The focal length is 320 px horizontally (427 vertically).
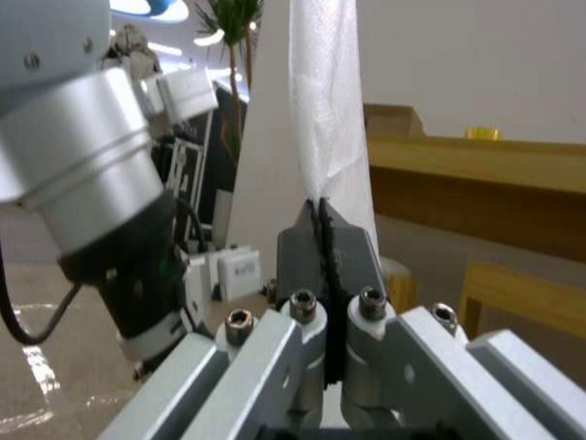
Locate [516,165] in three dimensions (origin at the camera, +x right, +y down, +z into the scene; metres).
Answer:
(0.700, -0.128, 1.002)

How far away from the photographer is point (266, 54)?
225.3cm

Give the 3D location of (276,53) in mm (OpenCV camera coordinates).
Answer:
(-117, -863, 2188)

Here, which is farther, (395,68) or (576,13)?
(395,68)

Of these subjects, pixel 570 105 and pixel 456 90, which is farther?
pixel 456 90

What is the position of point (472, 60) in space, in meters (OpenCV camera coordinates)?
(0.829, -0.554, 1.473)

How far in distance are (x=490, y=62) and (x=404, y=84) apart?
381 mm

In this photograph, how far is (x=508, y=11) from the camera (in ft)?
4.570

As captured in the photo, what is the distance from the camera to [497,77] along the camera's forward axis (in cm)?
141.0

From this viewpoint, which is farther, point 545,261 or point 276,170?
point 276,170

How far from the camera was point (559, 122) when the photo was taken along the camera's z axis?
127.9 cm

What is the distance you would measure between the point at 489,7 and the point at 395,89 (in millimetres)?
467

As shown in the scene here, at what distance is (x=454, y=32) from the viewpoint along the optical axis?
4.983 feet

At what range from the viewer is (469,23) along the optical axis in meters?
1.486

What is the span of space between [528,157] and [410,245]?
2.171ft

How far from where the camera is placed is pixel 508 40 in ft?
4.560

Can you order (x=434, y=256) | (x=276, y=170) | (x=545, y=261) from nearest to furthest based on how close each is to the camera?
(x=545, y=261), (x=434, y=256), (x=276, y=170)

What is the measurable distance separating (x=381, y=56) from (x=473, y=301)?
3.630 ft

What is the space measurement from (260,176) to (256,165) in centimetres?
7.5

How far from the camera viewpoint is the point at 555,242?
1220 millimetres

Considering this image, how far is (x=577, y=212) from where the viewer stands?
109.4 cm

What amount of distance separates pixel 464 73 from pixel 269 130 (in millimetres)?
1219

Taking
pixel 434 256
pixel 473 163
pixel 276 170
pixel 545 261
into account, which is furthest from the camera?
pixel 276 170
